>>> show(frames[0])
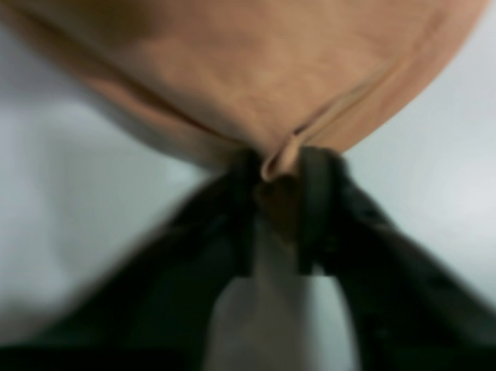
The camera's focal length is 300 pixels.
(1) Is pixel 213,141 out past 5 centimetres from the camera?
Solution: yes
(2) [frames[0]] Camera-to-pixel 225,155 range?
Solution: around 10.9 centimetres
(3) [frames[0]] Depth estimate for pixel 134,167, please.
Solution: around 11.6 centimetres
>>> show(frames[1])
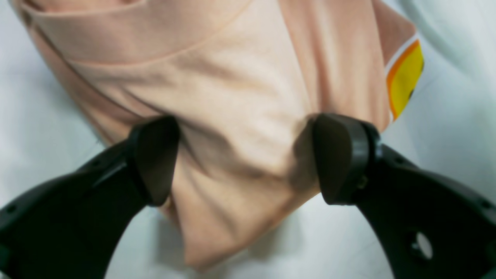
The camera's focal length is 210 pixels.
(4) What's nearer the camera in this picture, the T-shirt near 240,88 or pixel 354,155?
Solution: pixel 354,155
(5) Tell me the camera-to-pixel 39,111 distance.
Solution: around 11.2 centimetres
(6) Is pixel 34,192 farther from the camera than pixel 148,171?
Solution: no
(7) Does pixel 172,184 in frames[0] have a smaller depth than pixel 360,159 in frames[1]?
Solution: no
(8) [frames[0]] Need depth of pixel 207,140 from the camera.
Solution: around 11.0 centimetres
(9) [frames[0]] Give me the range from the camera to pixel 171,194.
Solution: around 11.2 centimetres
